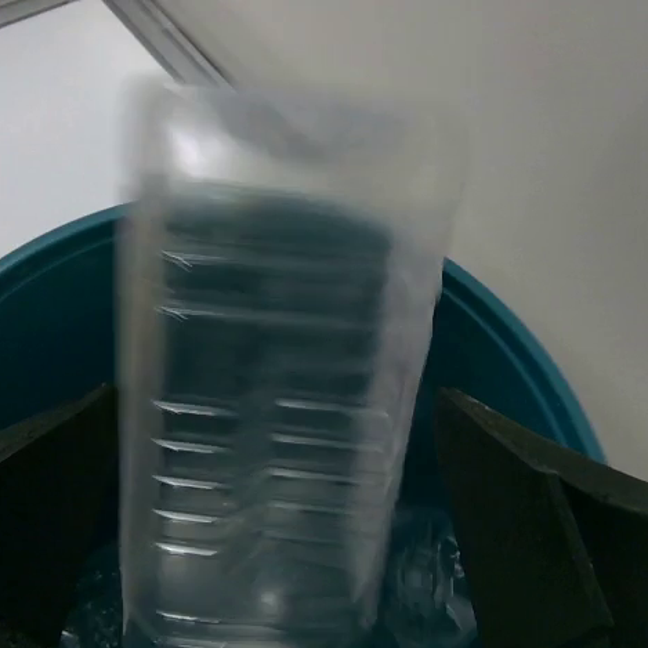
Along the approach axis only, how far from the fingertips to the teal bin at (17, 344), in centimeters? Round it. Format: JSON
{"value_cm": 4}

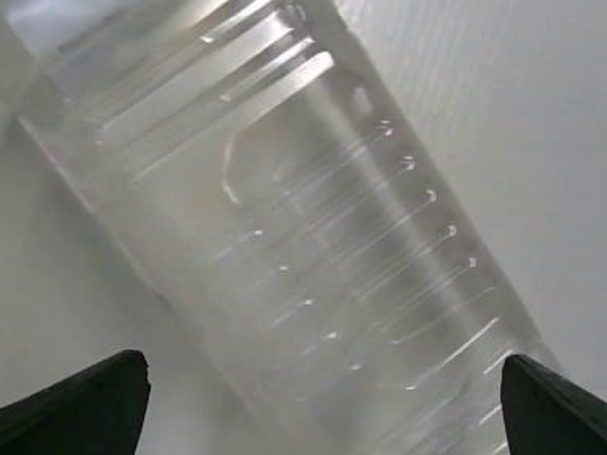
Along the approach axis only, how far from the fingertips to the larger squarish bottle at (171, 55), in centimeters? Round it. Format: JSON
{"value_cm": 11}

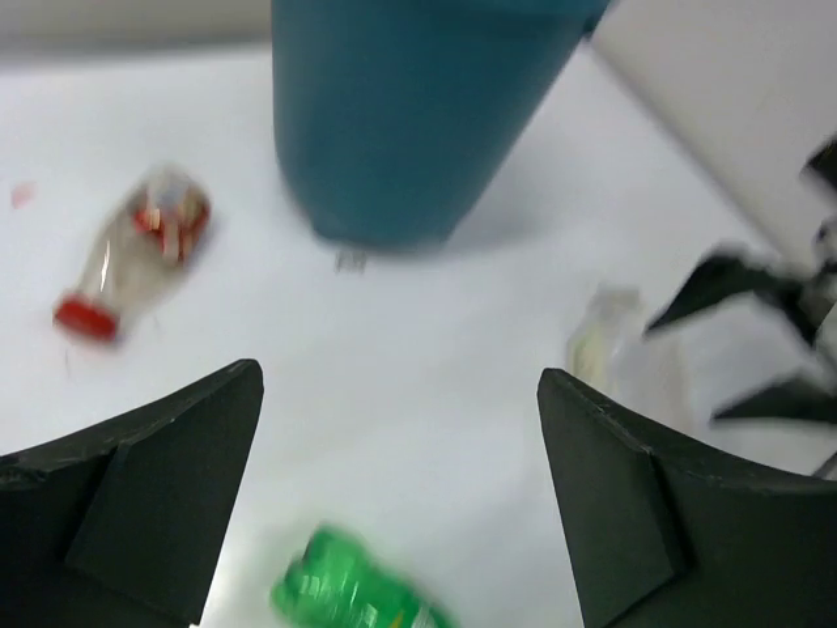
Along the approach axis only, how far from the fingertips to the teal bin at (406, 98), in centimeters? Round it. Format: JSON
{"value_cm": 23}

